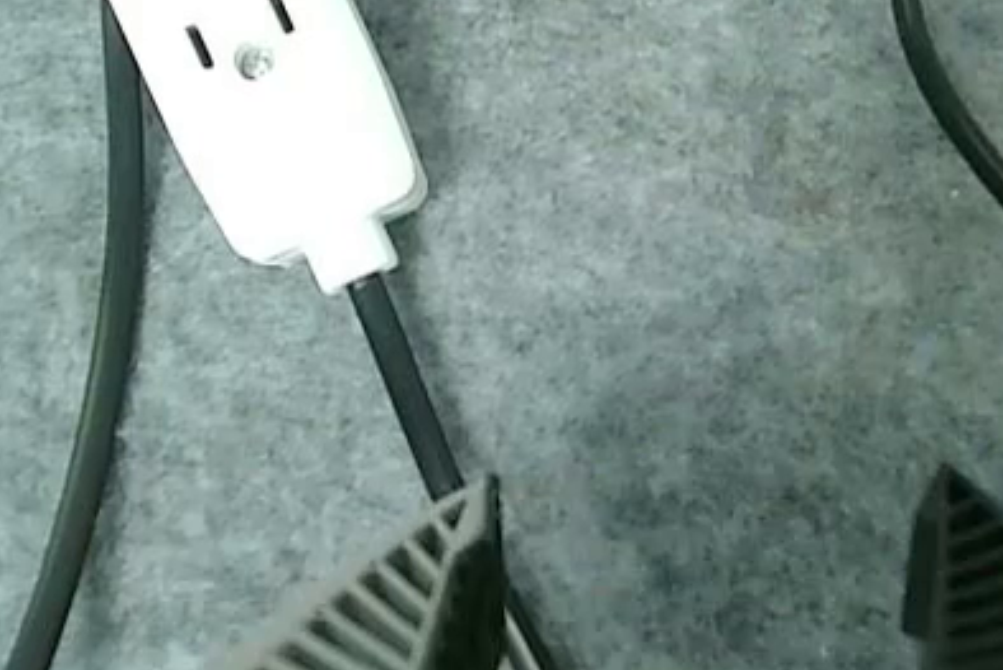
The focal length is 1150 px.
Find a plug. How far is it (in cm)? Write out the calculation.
Pixel: (266, 80)
Endpoints: (170, 136), (372, 45)
Span in the image = √((372 − 170)² + (136 − 45)²) = 222 px
Real span ≈ 3.0 cm
Distance = focal length × real span / span in the image = 1150 × 3.0 / 222 = 15.5 cm
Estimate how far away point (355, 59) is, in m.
0.16
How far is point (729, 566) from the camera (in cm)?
16.1
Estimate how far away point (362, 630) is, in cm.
9.8
